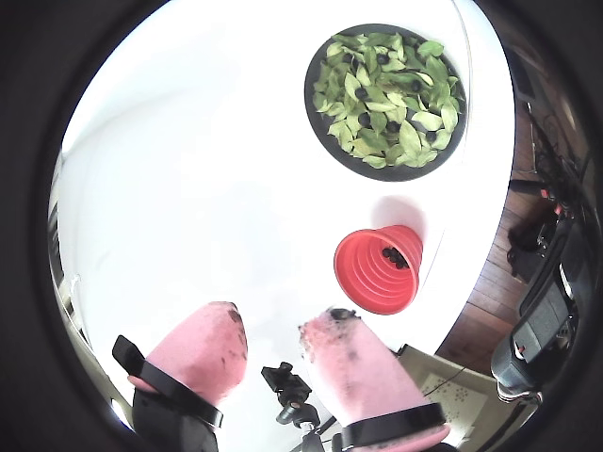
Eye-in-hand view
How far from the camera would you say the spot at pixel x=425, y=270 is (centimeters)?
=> 31.6 cm
